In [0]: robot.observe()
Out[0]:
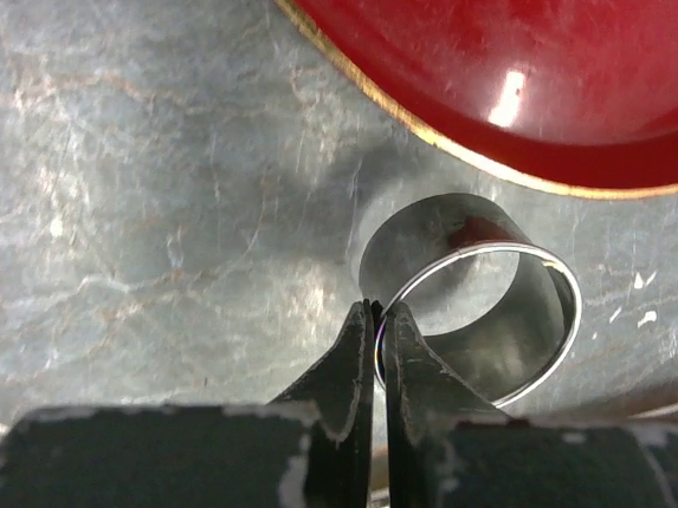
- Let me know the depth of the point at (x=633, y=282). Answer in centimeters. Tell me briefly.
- That's 20.9 cm.
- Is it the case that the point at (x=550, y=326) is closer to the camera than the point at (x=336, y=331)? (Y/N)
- Y.
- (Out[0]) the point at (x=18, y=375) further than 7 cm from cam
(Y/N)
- Y.
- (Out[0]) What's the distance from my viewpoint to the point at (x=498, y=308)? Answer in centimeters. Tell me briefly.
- About 17.7 cm.
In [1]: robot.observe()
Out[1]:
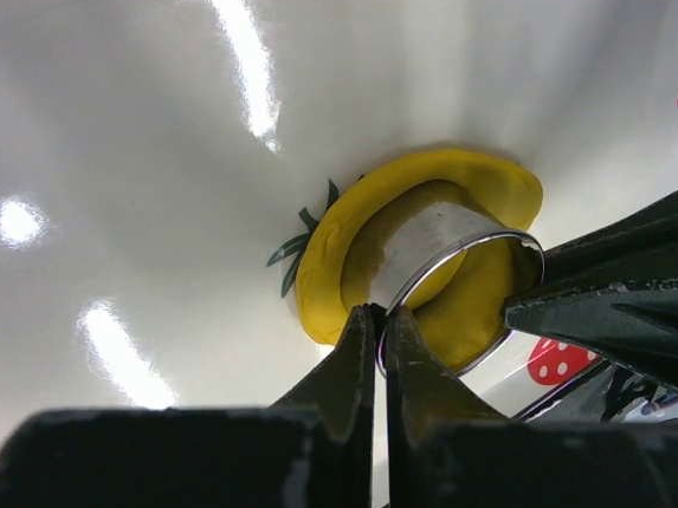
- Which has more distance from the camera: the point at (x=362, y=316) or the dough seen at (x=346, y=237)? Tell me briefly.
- The dough seen at (x=346, y=237) is the farther one.
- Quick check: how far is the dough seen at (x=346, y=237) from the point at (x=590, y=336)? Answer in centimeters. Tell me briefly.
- Somewhere around 8.3 cm.
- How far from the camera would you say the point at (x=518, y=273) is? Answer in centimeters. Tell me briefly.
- Roughly 16.3 cm.
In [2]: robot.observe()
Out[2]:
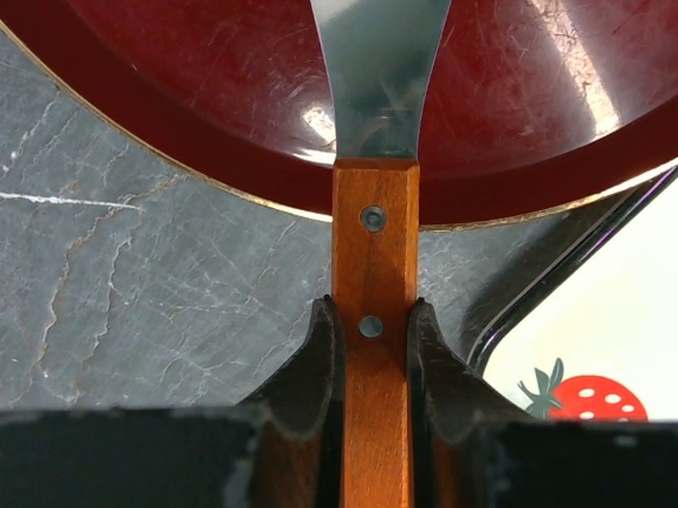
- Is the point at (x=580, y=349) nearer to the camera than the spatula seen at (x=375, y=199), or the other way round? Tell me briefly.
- The spatula seen at (x=375, y=199) is nearer.
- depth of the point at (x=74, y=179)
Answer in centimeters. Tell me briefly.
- The depth is 20.5 cm.
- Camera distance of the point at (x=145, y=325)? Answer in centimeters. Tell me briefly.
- The point at (x=145, y=325) sits about 23.0 cm away.
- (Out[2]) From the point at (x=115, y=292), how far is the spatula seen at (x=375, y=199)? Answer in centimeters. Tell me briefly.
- Close to 14.4 cm.
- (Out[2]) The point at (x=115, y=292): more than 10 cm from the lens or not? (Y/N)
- Y.
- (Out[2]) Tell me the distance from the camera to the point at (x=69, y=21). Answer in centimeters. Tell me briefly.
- Maybe 17.2 cm.
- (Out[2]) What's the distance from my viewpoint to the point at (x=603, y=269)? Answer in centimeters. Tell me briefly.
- Its depth is about 18.9 cm.
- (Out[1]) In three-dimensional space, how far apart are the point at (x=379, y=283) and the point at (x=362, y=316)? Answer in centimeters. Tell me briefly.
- I'd say 2.3 cm.
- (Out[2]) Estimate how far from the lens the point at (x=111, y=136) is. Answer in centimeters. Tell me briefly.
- 19.6 cm from the camera.
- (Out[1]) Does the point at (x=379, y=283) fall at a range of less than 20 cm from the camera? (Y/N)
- Y.
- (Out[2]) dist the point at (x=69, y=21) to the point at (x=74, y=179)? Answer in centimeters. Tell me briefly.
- That's roughly 5.8 cm.
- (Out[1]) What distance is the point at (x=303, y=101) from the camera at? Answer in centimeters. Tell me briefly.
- Depth: 12.3 cm.
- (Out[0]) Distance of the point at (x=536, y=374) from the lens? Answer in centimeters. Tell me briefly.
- 15.0 cm from the camera.
